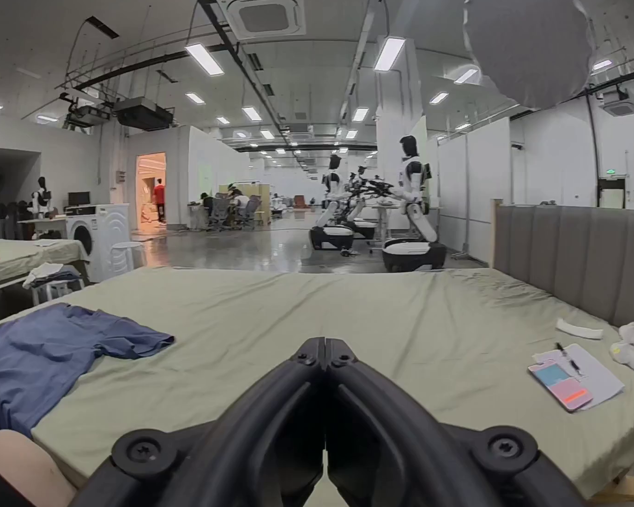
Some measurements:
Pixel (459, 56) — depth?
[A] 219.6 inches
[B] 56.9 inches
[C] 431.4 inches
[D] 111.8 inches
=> [A] 219.6 inches
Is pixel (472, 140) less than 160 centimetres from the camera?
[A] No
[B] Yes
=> [A] No
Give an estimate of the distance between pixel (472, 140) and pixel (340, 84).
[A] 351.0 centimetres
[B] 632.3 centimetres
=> [B] 632.3 centimetres
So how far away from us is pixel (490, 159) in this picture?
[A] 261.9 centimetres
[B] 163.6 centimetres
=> [A] 261.9 centimetres
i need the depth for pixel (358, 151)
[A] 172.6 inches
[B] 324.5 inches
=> [B] 324.5 inches
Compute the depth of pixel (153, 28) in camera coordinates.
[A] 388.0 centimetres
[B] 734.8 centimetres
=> [A] 388.0 centimetres
